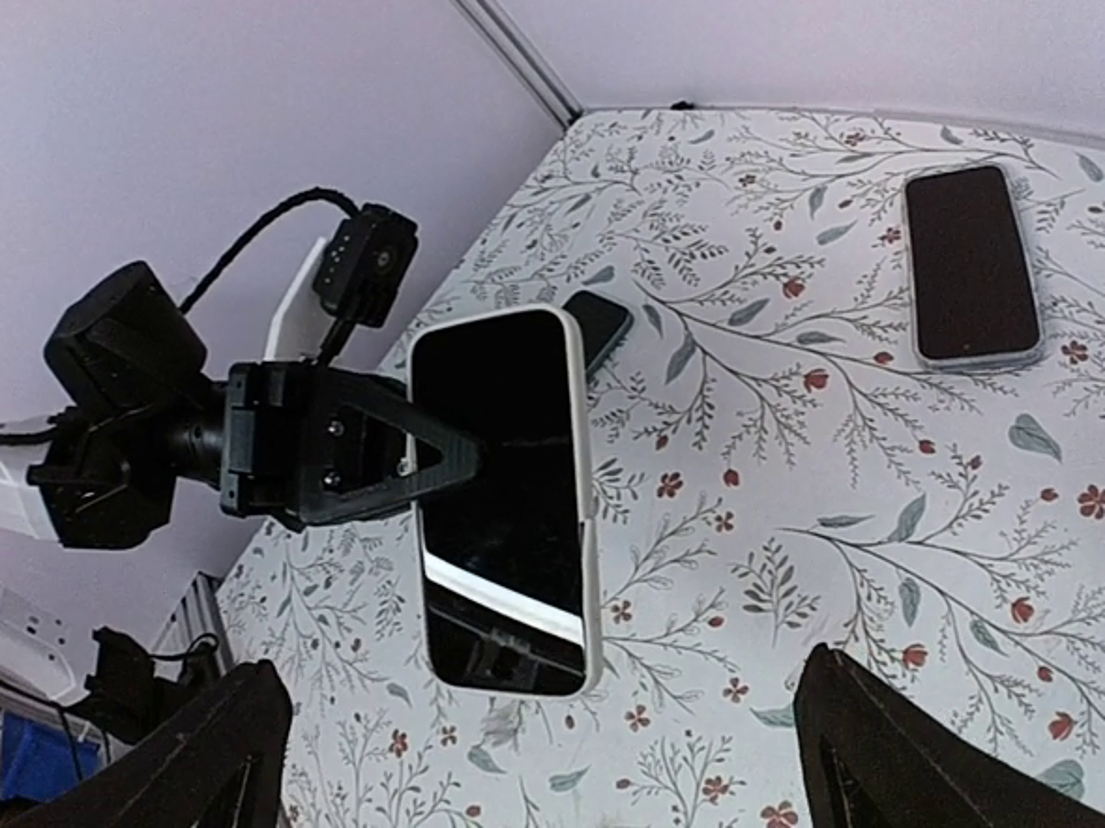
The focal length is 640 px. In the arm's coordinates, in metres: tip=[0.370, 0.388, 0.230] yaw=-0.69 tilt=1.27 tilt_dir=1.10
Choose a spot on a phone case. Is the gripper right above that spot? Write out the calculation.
Phone case: at (997, 360)
Where the gripper would land: (833, 768)
Offset right in the image ≈ 0.140 m
Offset up in the image ≈ 0.158 m
Image right, in the arm's axes = (cos(yaw), sin(yaw)) = (cos(-0.69), sin(-0.69)) = (0.771, -0.637)
Image up, in the arm's axes = (-sin(yaw), cos(yaw)) = (0.637, 0.771)
Move = offset right × image right + offset up × image up = 0.140 × (0.771, -0.637) + 0.158 × (0.637, 0.771) = (0.209, 0.033) m
Target = tip + move = (0.370, 0.388) + (0.209, 0.033) = (0.579, 0.421) m
Distance to move = √(0.209² + 0.033²) = 0.212 m
Lined up (within 0.02 m)? 0.212 ≥ 0.02, so no
